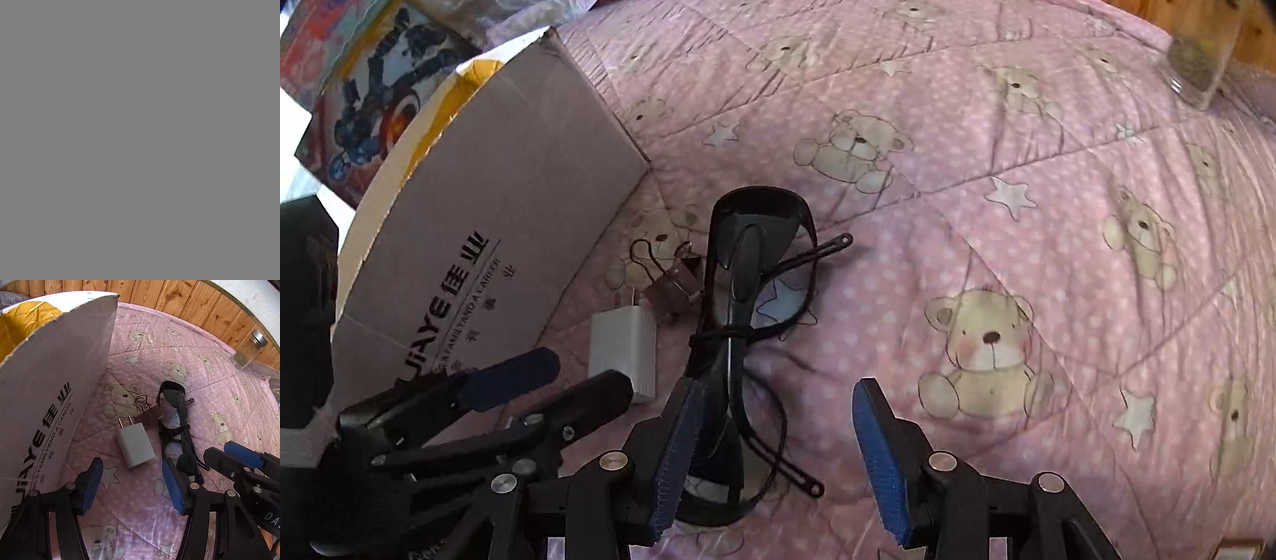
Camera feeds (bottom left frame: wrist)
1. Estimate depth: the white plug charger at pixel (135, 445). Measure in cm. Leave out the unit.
14.4
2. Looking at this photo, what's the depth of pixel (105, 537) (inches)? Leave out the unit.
3.9
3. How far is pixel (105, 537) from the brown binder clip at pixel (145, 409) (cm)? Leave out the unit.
17.2
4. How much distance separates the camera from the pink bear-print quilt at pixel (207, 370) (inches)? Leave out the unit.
11.1
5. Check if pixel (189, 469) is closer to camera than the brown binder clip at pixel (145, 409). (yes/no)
yes
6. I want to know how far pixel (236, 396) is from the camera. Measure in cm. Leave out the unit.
28.1
